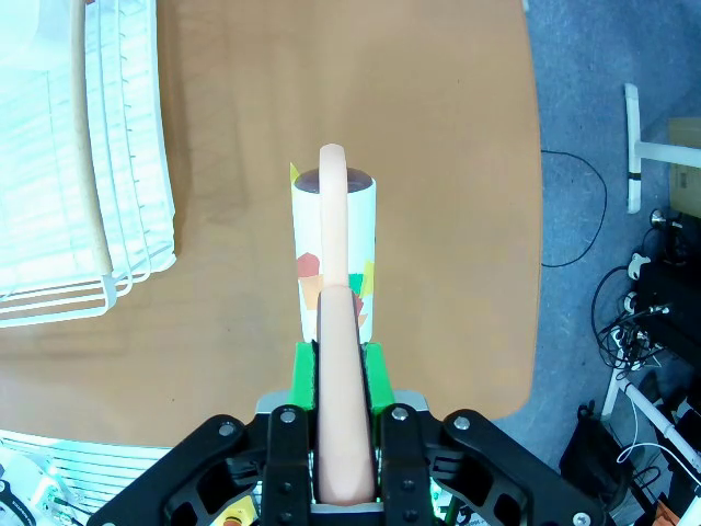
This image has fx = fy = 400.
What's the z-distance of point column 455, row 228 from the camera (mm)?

399

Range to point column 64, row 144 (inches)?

13.8

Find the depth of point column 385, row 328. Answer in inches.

16.9

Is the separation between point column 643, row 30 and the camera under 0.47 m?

No.

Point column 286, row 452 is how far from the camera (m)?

0.091

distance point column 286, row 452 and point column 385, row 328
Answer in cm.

34.3

